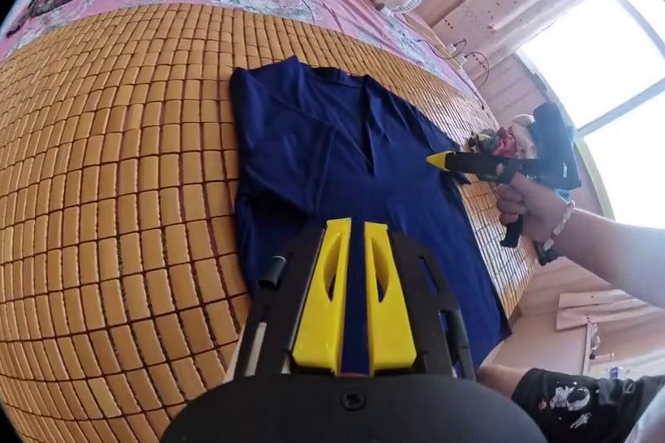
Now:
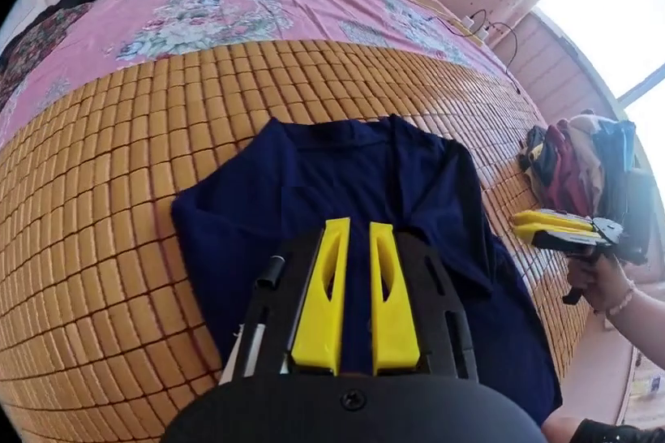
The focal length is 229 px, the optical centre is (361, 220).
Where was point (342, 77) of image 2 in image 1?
[349, 53]
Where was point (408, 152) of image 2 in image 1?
[384, 100]
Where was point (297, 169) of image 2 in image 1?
[320, 83]
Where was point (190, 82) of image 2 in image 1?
[259, 28]
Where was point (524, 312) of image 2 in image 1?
[463, 223]
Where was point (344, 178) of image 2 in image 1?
[344, 96]
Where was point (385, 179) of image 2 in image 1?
[368, 106]
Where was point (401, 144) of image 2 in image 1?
[380, 95]
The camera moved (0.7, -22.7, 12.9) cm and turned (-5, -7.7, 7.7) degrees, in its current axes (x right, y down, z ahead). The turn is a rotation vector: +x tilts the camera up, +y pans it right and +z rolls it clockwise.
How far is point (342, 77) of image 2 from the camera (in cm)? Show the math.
In image 1: (349, 53)
Lens distortion: too large to triangulate
Estimated depth ≈ 33.2 cm
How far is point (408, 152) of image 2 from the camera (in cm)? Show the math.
In image 1: (384, 100)
Lens distortion: too large to triangulate
Estimated depth ≈ 32.0 cm
